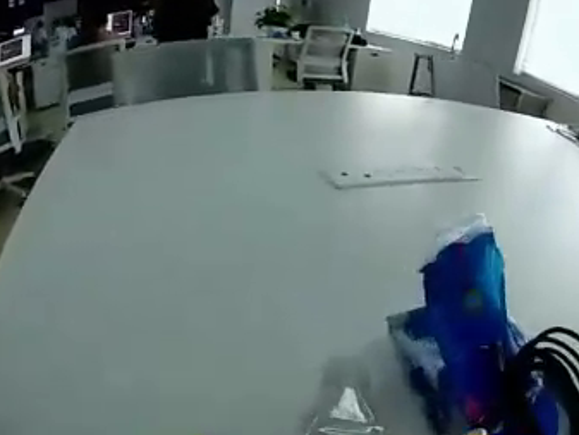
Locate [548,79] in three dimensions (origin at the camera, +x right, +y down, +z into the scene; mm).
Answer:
(1923, -1189, 2154)

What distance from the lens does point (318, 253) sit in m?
0.36

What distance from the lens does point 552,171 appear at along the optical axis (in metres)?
0.71

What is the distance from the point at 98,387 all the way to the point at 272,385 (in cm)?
12.9

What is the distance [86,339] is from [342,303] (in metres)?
0.22

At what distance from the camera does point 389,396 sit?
0.723 ft

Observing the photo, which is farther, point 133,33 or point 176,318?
point 133,33

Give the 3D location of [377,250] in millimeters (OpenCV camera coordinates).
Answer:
(91, 33, 368)

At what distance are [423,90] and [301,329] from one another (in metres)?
3.43

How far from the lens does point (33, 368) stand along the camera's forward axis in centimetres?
21.9

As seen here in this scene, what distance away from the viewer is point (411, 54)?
3.46 m

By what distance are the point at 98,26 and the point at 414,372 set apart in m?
2.59

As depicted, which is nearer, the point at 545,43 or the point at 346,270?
the point at 346,270

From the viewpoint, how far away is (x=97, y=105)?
6.528ft

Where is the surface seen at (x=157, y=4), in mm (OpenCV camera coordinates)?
(-979, -1565, 2168)

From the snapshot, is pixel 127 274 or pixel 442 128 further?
pixel 442 128

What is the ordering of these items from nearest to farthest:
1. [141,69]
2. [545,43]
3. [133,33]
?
[141,69] → [545,43] → [133,33]

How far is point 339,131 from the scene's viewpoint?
2.307 feet

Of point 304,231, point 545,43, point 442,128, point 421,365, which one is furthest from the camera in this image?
point 545,43

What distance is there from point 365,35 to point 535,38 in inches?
94.68

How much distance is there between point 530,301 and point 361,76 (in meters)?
3.44

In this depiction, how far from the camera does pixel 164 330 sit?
0.867 feet

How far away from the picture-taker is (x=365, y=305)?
299mm
